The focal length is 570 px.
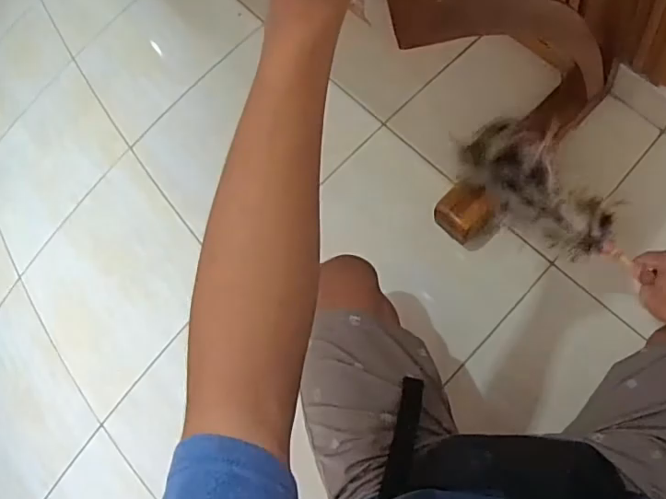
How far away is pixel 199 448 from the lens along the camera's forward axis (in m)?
0.307

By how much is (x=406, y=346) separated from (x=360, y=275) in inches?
4.38

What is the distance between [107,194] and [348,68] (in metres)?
0.572

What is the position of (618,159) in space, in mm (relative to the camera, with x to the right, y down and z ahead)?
(500, -158, 899)

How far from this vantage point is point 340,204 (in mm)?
1025

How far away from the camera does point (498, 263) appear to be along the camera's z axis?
90.2 cm

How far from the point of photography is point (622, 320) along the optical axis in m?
0.837

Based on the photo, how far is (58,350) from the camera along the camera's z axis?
3.524 ft

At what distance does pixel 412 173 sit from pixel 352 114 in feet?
0.572

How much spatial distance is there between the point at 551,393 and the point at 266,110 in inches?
28.03

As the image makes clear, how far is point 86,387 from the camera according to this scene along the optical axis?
1.042 metres

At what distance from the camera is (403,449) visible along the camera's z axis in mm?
575

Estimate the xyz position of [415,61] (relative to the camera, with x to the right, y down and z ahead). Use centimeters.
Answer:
(14.6, -35.3, 102.2)

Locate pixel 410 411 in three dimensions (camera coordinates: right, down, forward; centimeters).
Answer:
(7.9, 18.0, 61.0)

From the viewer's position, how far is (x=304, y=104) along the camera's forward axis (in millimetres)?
306

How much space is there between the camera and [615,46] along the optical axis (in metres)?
0.801
